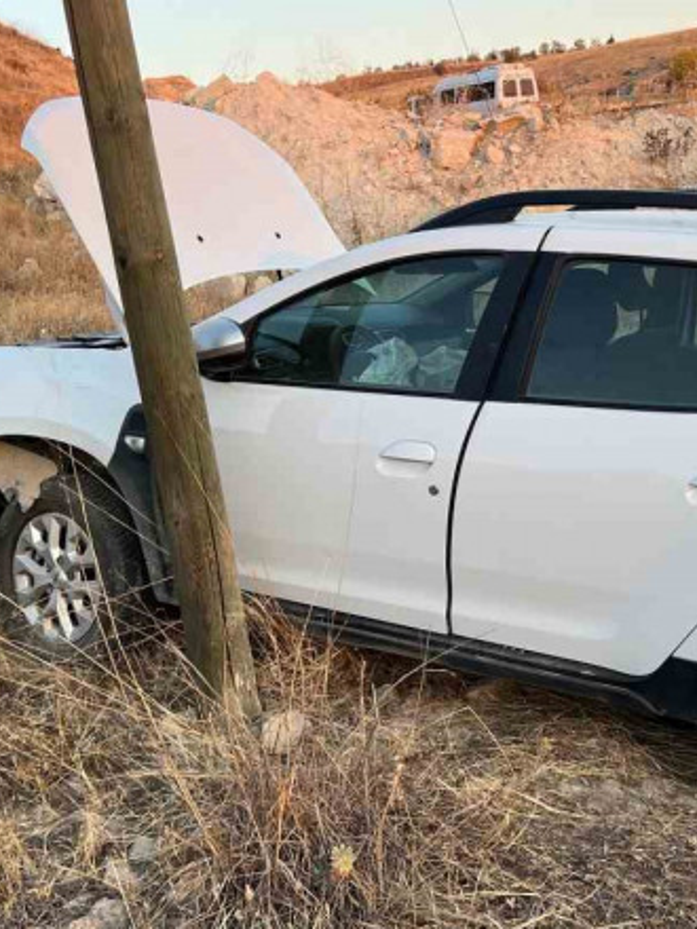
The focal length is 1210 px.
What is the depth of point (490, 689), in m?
4.141
